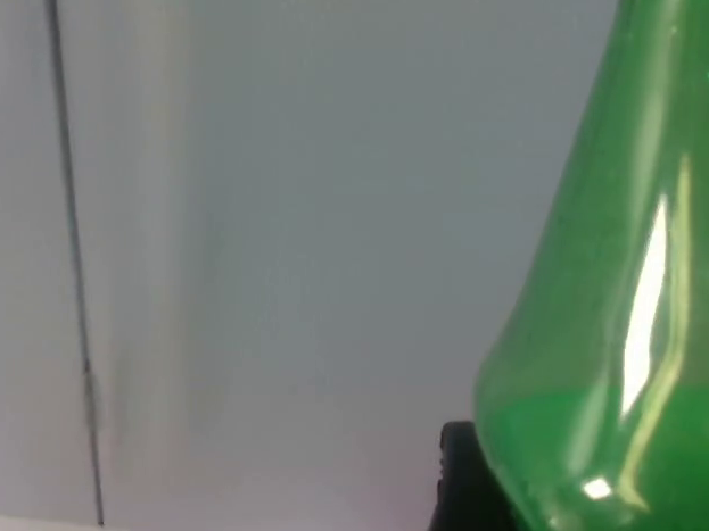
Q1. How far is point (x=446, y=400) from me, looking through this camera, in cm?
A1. Around 37.7 centimeters.

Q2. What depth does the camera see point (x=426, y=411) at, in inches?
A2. Roughly 15.1 inches from the viewpoint.

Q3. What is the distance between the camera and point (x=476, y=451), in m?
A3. Its depth is about 0.102 meters.

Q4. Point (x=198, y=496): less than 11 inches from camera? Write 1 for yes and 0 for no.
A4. 0

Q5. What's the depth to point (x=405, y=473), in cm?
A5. About 41.6 centimeters.

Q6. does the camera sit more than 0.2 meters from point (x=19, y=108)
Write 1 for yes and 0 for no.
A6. 1

